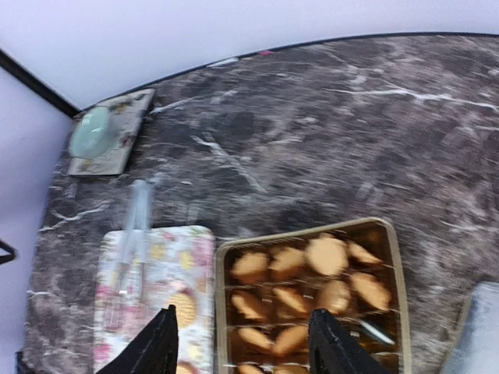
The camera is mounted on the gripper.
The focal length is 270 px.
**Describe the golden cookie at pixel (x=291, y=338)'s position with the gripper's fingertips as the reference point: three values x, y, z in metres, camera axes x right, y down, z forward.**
(0.049, 0.097, 0.139)

